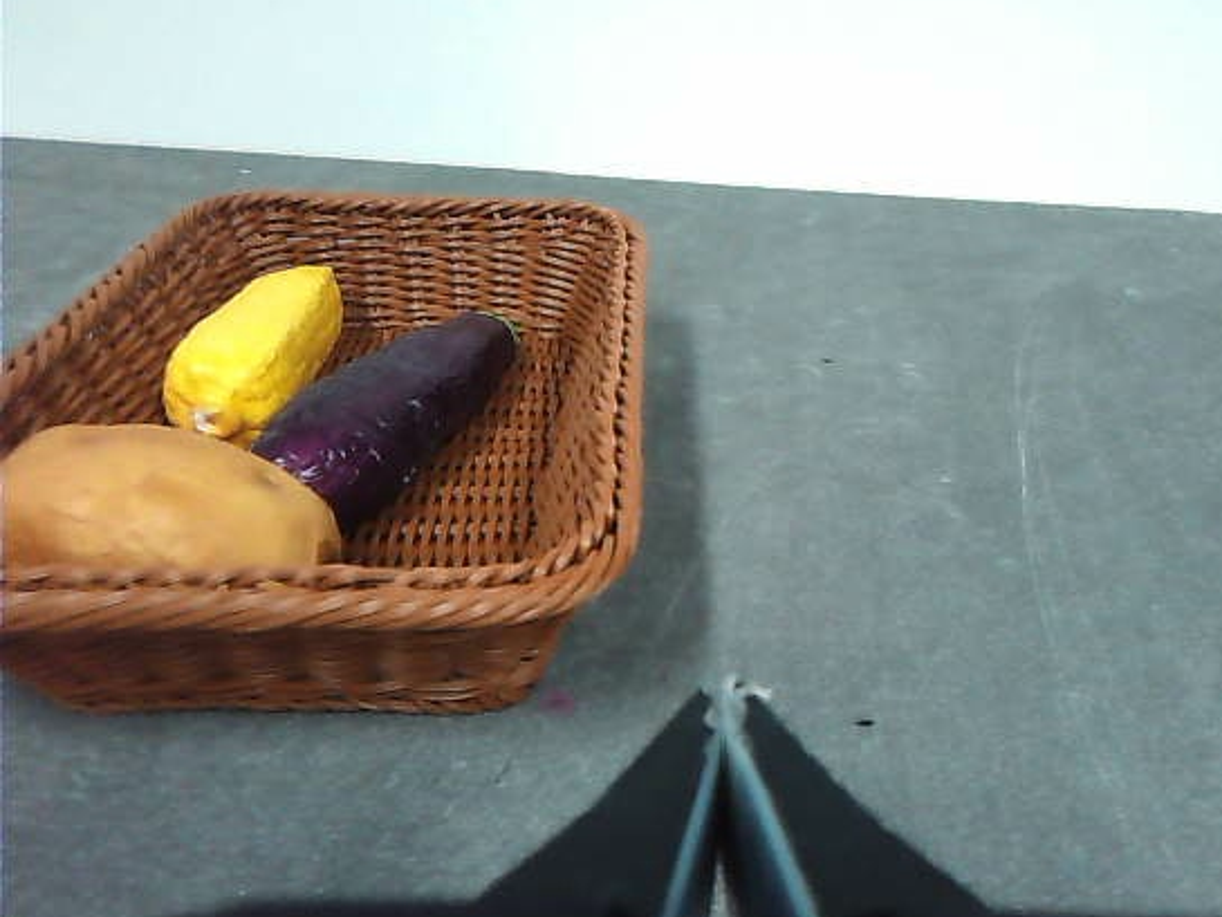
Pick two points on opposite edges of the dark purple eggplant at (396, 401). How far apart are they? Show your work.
Actual span ≈ 4.1 cm
Opposite edges: (354, 360), (440, 445)
Apparent span = √((440 - 354)² + (445 - 360)²) = 121 px
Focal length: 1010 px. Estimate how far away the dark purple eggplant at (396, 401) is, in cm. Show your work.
Distance = focal length · actual span / apparent span = 1010 · 4.1 / 121 = 34.2 cm
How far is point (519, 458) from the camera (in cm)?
38.7
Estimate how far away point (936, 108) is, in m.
0.681
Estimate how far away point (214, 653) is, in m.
0.250
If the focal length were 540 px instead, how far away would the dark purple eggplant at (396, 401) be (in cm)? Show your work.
Distance = focal length · actual span / apparent span = 540 · 4.1 / 121 = 18.3 cm
